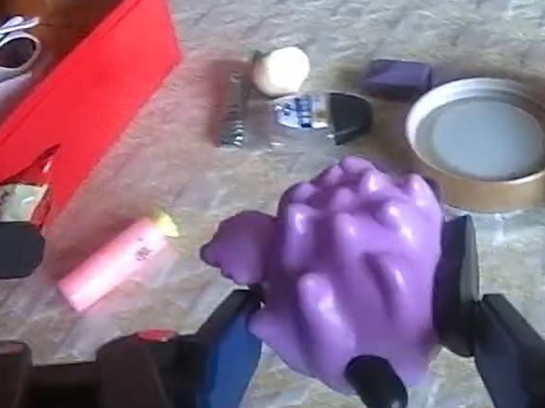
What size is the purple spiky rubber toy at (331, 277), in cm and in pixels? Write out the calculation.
Real size ≈ 4.1 cm
Endpoints: (287, 363), (385, 173)
Apparent size = √((385 - 287)² + (363 - 173)²) = 214 px
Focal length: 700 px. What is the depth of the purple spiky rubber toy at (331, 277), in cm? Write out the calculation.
Depth = focal length × real size / apparent size = 700 × 4.1 / 214 = 13.4 cm
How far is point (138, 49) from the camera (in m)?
0.381
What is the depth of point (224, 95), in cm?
39.6
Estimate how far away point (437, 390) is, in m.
0.247
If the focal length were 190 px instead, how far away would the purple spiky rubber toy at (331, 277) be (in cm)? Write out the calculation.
Depth = focal length × real size / apparent size = 190 × 4.1 / 214 = 3.6 cm
